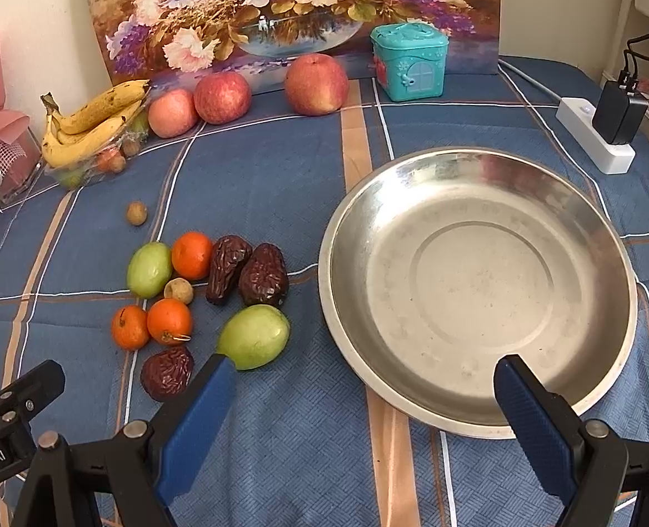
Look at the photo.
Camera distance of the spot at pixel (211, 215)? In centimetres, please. 31.2 cm
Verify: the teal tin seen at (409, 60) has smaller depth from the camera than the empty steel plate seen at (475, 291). nope
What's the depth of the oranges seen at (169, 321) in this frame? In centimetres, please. 22.9 cm
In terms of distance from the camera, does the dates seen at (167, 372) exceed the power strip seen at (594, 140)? nope
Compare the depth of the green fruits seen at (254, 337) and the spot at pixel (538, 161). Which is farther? the spot at pixel (538, 161)
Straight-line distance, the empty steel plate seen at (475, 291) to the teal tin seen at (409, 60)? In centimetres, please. 26.7 cm
